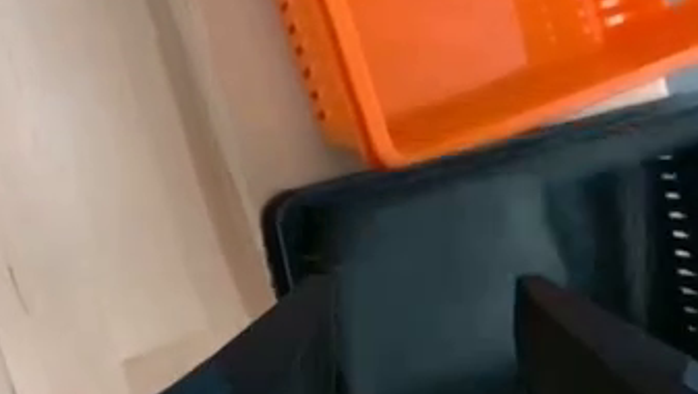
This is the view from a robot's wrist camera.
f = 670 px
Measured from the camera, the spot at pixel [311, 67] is 20.6 centimetres away.
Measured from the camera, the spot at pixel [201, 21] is 21.7 centimetres away.
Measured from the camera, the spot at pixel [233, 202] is 36.7 centimetres away.
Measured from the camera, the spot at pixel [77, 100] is 33.6 centimetres away.
